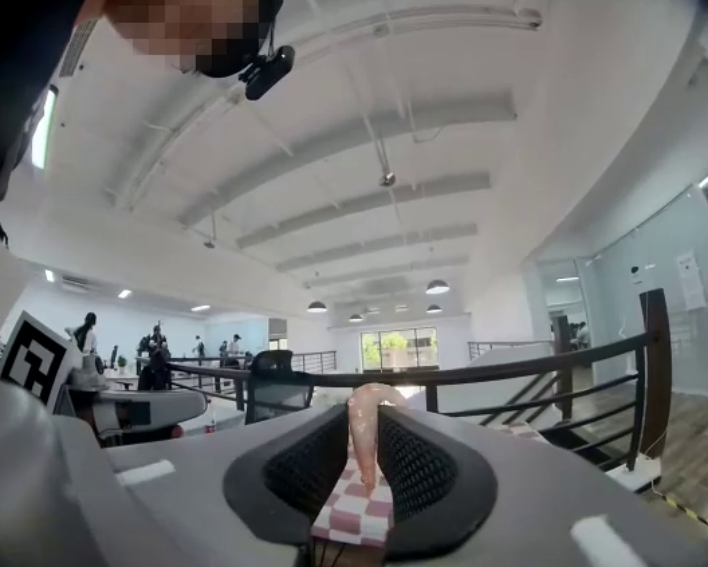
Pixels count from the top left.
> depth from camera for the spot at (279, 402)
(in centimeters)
96.6 cm
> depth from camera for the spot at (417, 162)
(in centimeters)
279.3 cm
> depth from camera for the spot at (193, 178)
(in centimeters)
251.2 cm
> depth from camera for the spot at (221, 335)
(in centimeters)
547.0 cm
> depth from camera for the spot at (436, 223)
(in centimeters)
429.5 cm
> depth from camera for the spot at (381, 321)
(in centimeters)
651.9 cm
